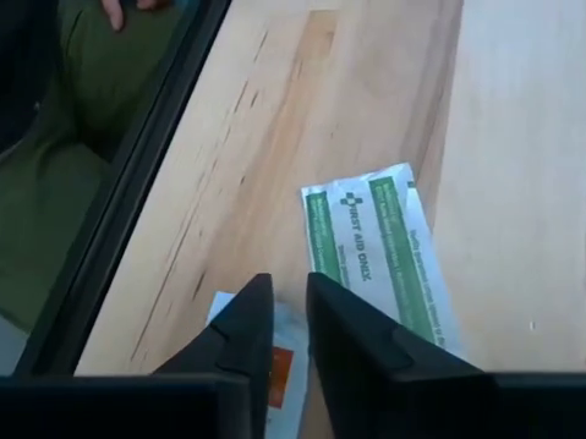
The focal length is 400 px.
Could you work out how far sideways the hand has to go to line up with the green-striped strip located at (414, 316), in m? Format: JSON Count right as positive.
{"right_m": 0.027}
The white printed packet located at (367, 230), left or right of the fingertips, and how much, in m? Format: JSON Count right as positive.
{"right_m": 0.019}
